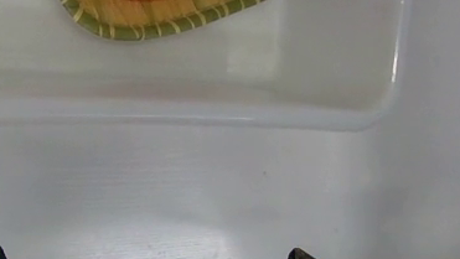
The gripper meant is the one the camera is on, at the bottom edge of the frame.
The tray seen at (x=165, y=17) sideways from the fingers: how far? 0.6 cm right
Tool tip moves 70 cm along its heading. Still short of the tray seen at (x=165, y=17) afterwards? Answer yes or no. no
